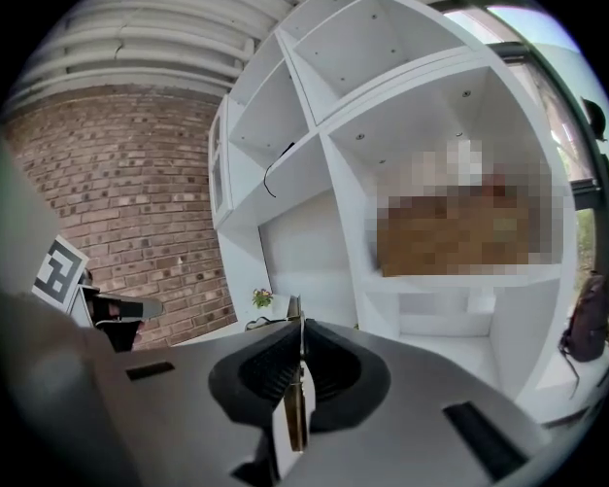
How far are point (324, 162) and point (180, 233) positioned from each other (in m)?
0.804

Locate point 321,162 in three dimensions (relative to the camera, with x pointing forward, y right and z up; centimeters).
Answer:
(30.3, 3.9, 17.9)

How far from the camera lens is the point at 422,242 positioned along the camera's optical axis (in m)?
0.147

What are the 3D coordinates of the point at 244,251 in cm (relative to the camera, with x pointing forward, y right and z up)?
(76.8, -32.9, -4.1)

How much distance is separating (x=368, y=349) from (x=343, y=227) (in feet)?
0.530

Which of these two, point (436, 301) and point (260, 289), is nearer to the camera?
point (436, 301)

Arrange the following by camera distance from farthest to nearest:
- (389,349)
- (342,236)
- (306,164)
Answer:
(342,236), (306,164), (389,349)

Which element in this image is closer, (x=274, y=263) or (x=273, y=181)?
(x=273, y=181)

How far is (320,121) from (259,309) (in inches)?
29.40

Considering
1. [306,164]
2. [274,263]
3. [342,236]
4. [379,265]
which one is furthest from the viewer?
[274,263]

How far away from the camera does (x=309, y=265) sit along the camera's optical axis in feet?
2.331

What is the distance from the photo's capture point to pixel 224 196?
0.495 meters

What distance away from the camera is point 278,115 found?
1.434 feet

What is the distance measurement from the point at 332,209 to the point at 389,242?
1.373 feet

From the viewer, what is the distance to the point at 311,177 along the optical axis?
0.367 metres

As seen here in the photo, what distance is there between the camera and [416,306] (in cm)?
33.1

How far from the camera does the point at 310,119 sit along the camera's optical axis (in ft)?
0.704

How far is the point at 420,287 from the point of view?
0.143 metres

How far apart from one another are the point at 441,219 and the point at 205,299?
96.1 centimetres

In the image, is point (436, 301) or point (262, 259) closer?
point (436, 301)

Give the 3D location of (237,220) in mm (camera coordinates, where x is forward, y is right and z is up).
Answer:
(620, -299, 105)

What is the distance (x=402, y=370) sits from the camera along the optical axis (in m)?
0.041

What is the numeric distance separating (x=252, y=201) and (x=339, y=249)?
1.210 feet
